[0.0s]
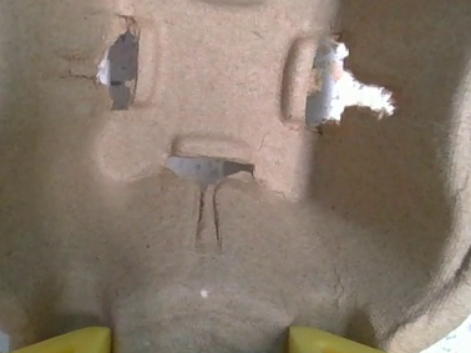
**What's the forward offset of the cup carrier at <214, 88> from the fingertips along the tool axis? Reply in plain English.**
Along where the gripper points, the separation between its tips and the cup carrier at <214, 88> is 1.8 inches.

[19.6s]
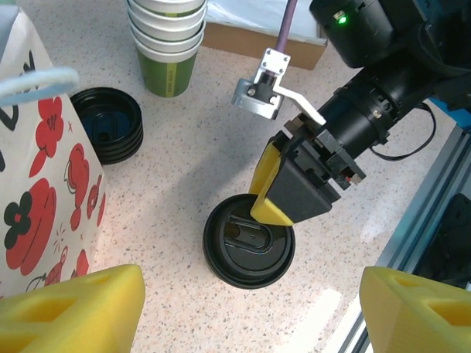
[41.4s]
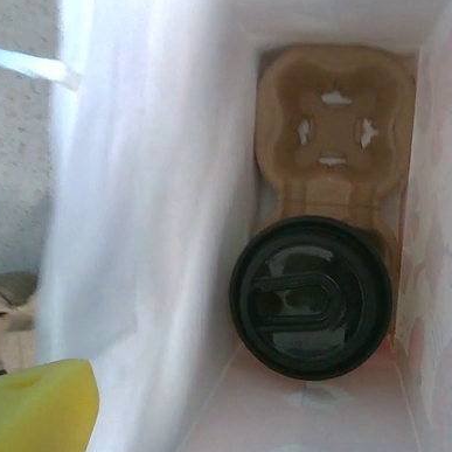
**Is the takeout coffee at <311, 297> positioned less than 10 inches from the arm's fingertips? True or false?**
True.

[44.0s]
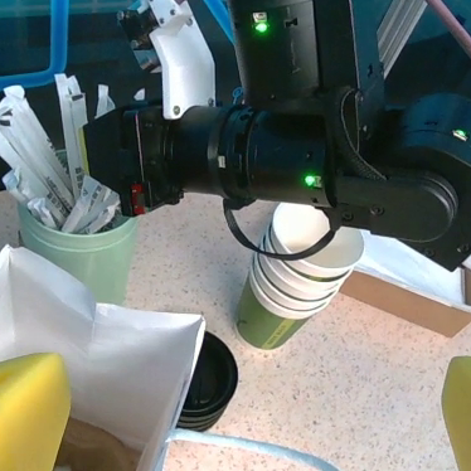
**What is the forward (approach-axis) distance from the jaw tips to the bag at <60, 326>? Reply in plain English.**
To be level with the bag at <60, 326>, the gripper must still advance 5.2 inches.

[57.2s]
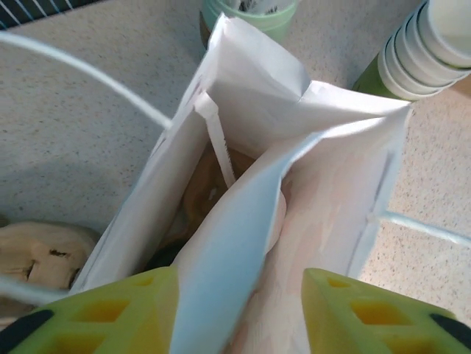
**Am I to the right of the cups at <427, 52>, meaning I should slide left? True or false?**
False.

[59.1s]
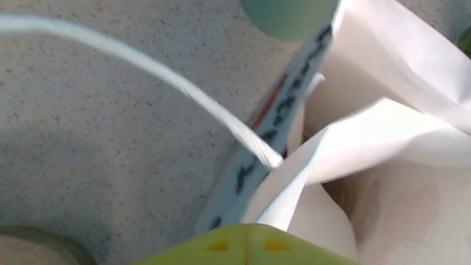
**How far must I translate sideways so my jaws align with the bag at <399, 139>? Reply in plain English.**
In the left-right direction, the bag at <399, 139> is displaced from the claw by 2.4 inches right.

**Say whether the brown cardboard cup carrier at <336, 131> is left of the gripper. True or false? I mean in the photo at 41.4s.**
False.

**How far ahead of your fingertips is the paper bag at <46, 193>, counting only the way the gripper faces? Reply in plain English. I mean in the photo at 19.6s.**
Ignoring sideways offset, the paper bag at <46, 193> is ahead of the fingertips along the approach axis by 3.8 inches.

